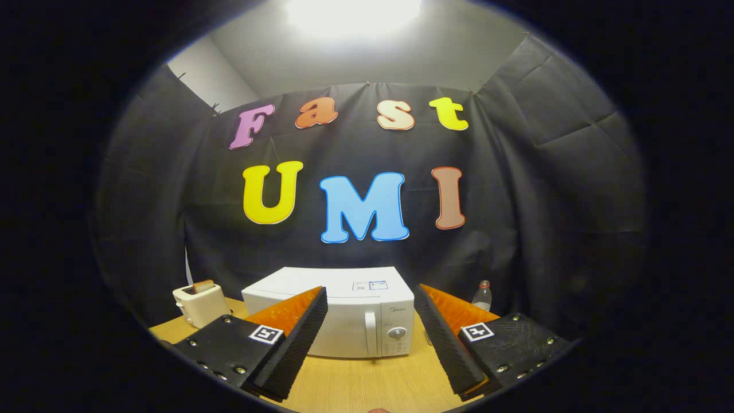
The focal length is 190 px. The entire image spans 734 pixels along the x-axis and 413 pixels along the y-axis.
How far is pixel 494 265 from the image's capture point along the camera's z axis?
0.647 metres

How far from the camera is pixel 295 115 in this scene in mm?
790

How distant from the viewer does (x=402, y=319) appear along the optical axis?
32.3 cm

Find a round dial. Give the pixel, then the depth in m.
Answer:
(397, 332), 0.320 m

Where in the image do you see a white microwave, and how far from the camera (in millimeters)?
[344,312], 320 millimeters

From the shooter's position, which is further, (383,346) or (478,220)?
(478,220)

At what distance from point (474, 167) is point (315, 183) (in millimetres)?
708

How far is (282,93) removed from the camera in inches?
31.86

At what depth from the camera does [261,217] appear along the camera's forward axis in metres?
0.709

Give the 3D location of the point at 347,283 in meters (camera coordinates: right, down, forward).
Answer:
(-0.059, 0.193, 0.423)

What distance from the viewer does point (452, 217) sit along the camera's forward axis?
73.0 cm

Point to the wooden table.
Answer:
(367,384)

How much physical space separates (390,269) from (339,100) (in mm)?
942

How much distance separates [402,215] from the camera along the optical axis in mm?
732

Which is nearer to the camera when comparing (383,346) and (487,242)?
(383,346)

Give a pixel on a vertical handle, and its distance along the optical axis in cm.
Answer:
[370, 334], 31.2 cm

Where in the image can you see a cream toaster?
(200, 304)

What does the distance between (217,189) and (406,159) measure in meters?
0.925

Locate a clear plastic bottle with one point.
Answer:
[483,296]

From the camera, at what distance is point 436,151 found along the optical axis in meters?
0.765

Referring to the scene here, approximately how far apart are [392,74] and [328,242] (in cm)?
192.4

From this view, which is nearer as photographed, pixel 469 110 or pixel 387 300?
pixel 387 300

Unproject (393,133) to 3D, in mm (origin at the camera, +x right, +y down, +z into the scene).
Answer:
(97, -418, 776)
